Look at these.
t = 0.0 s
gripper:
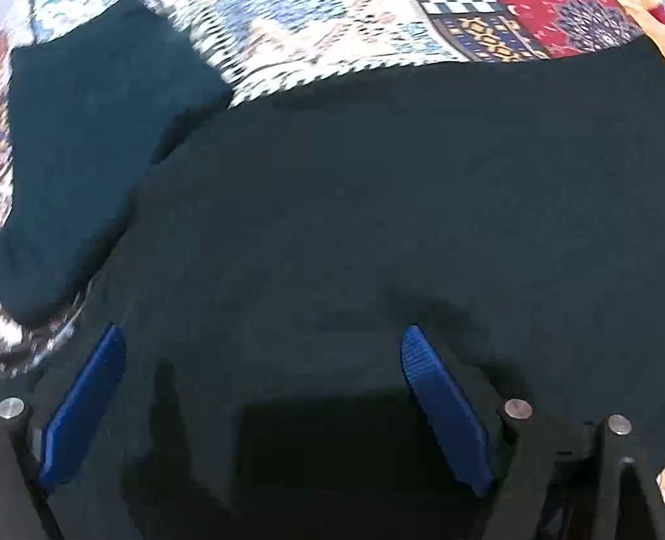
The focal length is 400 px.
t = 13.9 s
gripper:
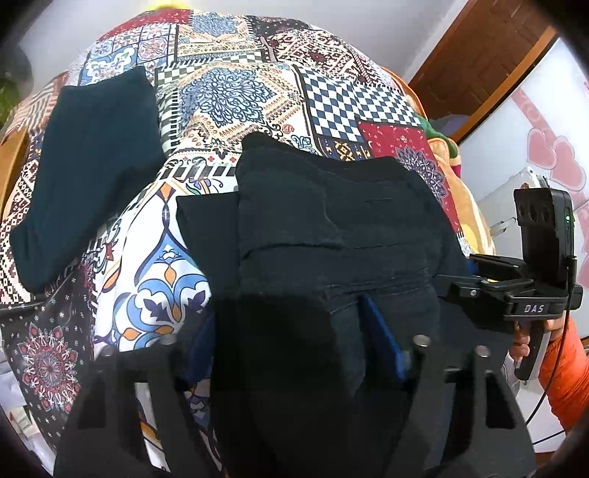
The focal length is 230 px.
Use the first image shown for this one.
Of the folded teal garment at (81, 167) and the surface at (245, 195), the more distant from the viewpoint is the folded teal garment at (81, 167).
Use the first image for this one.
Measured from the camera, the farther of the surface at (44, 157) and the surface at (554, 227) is the surface at (44, 157).
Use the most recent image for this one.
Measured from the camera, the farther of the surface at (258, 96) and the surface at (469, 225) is the surface at (469, 225).
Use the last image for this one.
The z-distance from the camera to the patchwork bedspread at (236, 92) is twenty-one centimetres.
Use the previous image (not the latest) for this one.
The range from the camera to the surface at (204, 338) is fourteen centimetres.
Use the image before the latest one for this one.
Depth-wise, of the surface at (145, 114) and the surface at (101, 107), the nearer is the surface at (145, 114).
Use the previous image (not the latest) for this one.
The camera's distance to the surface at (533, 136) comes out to sixteen centimetres.
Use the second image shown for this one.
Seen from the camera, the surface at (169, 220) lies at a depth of thirteen centimetres.
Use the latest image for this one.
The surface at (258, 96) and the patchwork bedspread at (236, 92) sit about three centimetres from each other.
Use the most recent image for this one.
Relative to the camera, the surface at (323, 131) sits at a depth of twenty-six centimetres.
